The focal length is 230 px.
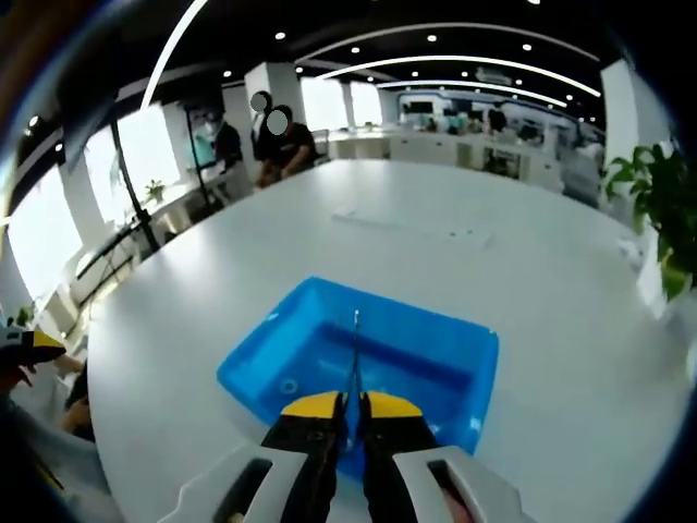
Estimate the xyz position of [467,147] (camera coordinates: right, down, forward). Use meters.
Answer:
(1.374, -1.550, 2.156)

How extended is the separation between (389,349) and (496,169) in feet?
14.606

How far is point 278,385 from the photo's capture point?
0.587ft

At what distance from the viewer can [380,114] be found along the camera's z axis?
15.271 feet

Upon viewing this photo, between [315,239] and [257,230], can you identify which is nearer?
[315,239]

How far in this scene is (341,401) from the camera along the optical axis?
92mm

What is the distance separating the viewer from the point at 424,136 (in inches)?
78.37

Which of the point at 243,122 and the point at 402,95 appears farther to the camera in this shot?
the point at 402,95

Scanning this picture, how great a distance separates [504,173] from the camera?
122.77 inches

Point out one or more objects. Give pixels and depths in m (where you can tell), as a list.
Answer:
- tweezers [354,343]
- container [425,372]: 0.175 m

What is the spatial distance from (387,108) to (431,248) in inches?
232.15

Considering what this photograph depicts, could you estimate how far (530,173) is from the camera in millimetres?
1559

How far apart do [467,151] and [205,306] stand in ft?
9.679

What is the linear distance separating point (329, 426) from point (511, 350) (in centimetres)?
19.4

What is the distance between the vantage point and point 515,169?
297.1 centimetres

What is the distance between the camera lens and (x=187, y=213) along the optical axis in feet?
6.769

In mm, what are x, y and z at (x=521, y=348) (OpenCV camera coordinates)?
(166, 68, 174)

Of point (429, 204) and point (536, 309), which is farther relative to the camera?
point (429, 204)
